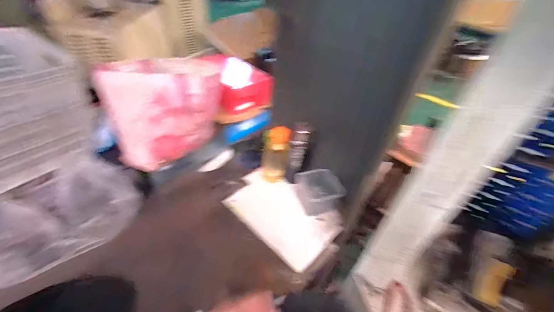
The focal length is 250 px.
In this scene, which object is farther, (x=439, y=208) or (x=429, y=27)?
(x=429, y=27)

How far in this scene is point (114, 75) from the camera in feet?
2.259

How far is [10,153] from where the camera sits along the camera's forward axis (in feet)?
2.211

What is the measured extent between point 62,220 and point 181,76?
534 mm

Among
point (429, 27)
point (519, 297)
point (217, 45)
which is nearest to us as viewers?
point (519, 297)

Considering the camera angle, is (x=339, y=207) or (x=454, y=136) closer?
(x=454, y=136)

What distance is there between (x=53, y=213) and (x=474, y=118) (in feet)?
3.235

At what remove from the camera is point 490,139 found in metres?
0.303

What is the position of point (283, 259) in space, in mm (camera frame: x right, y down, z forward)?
(18, 286, 710)

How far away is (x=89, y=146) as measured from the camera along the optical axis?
2.574 ft

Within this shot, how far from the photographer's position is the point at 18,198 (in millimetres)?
709

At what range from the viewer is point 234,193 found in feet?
2.805

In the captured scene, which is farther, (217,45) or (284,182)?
(217,45)

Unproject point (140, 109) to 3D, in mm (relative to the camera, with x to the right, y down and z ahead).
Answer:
(-373, -128, 697)

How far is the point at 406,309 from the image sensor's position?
0.515 metres

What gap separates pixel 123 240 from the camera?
0.730 meters

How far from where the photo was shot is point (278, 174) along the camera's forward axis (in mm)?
882

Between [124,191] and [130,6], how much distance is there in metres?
0.720

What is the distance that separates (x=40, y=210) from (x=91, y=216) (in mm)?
131

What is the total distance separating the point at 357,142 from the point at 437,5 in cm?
35.5

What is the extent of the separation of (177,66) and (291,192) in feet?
1.795

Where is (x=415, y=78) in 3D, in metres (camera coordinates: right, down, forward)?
(0.326, -0.182, 0.600)

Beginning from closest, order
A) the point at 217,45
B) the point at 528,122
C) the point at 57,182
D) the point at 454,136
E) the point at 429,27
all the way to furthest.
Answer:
the point at 528,122 → the point at 454,136 → the point at 429,27 → the point at 57,182 → the point at 217,45
